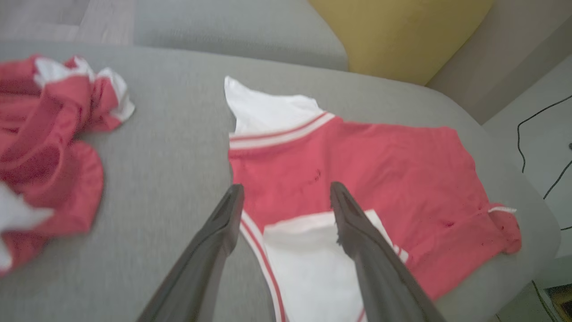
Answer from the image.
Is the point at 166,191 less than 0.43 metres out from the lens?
yes
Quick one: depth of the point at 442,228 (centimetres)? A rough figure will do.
28
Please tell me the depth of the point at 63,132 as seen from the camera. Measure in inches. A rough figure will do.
7
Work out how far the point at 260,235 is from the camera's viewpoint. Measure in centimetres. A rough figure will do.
20
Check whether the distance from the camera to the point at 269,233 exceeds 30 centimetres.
no
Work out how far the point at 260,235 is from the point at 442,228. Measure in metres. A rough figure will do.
0.24
